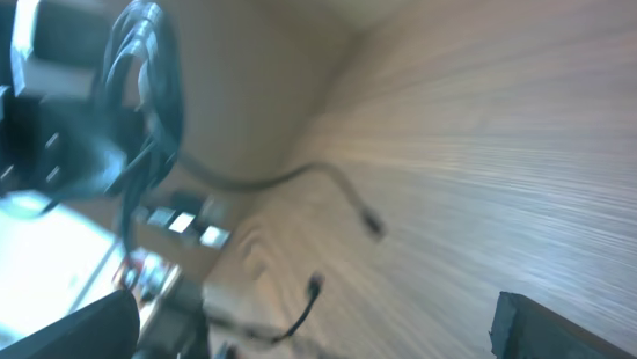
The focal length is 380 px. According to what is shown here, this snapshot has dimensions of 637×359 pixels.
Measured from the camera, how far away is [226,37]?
923 millimetres

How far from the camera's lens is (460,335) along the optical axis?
276 mm

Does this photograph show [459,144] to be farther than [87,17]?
Yes

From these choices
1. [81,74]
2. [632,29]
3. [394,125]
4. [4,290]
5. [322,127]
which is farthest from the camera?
[4,290]

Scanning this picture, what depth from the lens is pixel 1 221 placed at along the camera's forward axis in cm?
207.8

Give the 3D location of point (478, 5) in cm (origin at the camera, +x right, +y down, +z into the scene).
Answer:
(22.5, -24.4, 51.6)

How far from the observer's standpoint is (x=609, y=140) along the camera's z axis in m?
0.26

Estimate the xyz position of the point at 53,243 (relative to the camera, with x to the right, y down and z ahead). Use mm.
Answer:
(-1515, 368, 2151)

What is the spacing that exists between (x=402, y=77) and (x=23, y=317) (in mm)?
2553

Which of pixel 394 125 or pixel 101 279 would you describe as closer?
pixel 394 125

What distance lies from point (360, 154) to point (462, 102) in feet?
0.62

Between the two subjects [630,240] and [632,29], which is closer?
[630,240]

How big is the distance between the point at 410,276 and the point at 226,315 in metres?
0.47

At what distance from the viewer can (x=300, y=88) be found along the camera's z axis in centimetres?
98.0

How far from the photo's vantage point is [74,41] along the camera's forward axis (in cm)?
23.0

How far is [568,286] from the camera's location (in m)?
0.23

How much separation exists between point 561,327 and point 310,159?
700 mm

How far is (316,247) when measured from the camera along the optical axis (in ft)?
1.77

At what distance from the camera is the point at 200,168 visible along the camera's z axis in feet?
3.05

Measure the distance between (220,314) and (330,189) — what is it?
1.134 ft

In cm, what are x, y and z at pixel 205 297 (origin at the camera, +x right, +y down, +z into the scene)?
(-26.2, 27.3, 87.9)

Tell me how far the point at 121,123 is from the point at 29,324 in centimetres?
259.8

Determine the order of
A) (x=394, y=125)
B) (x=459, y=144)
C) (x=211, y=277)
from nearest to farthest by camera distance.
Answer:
(x=459, y=144)
(x=394, y=125)
(x=211, y=277)
